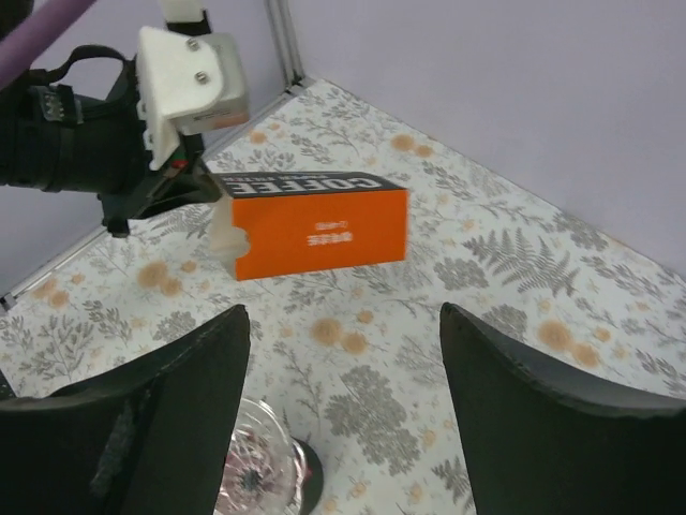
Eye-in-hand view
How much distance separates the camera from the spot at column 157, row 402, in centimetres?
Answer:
7.8 cm.
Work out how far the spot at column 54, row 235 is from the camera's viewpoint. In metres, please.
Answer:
0.691 m.
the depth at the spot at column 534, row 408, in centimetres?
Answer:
7.5 cm.
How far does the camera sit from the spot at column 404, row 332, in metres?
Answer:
0.544 m.
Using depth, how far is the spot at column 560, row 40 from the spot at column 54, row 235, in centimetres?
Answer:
78.7 cm.
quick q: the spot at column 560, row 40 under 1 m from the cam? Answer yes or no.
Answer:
Yes.
